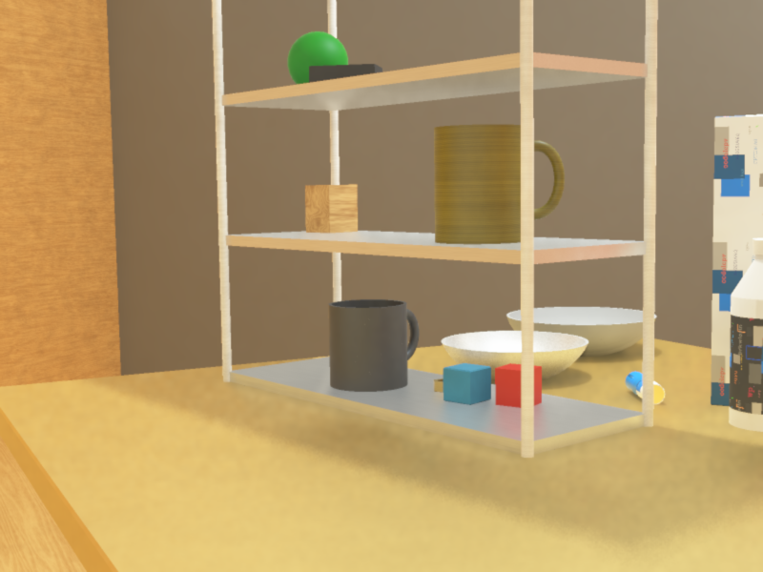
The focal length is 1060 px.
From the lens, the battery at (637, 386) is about 41.8 inches away.
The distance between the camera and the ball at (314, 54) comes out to 44.4 inches.
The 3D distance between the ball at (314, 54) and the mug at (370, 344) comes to 12.5 inches.
